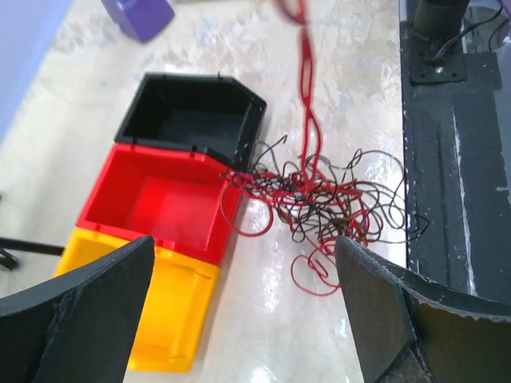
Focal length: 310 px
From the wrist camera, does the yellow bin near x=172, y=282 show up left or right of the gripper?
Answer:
left
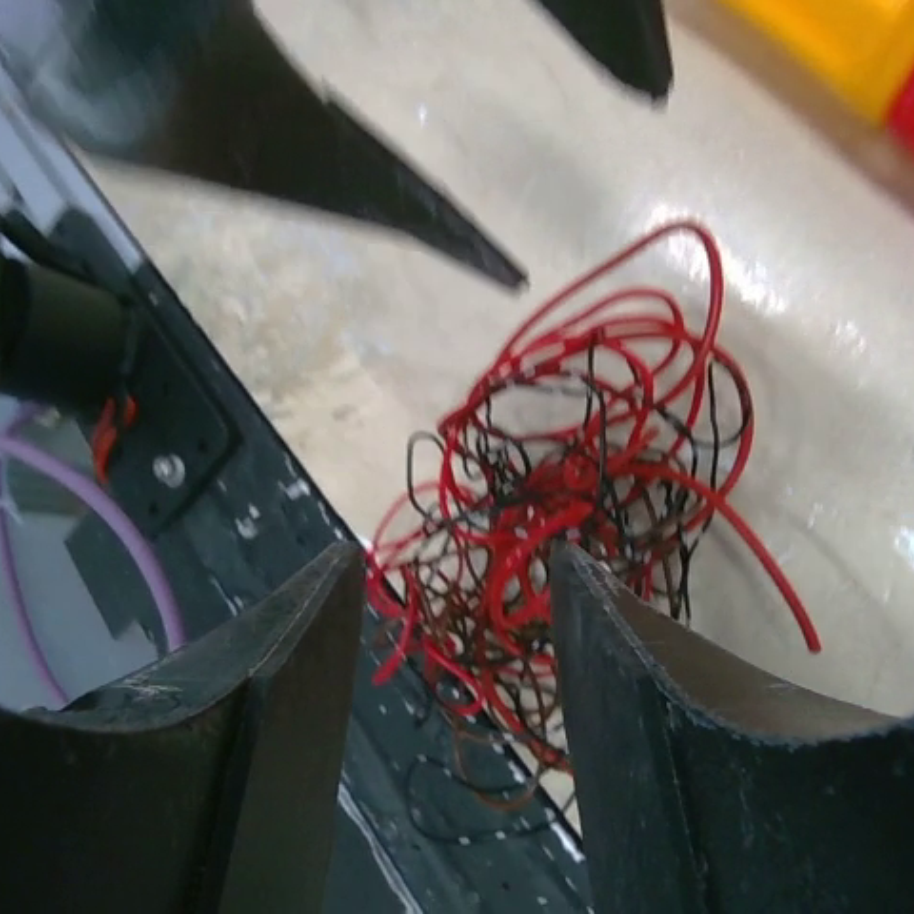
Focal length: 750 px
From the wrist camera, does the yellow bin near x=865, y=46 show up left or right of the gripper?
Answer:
right
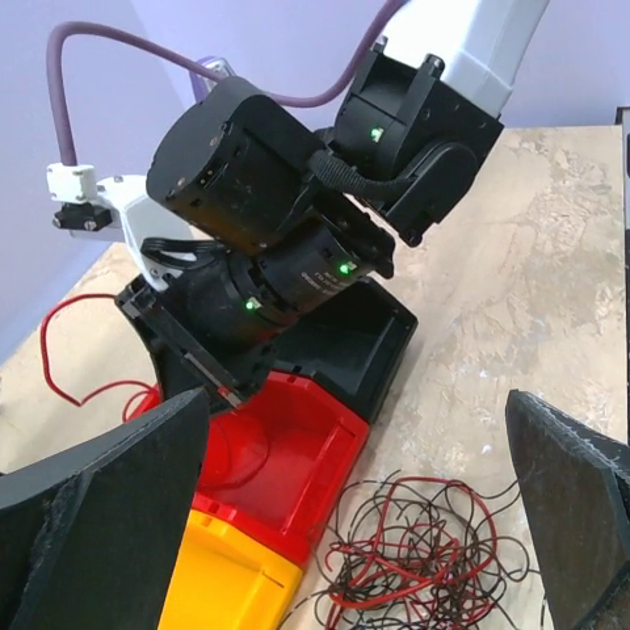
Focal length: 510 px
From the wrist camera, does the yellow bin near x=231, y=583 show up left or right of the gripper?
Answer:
left
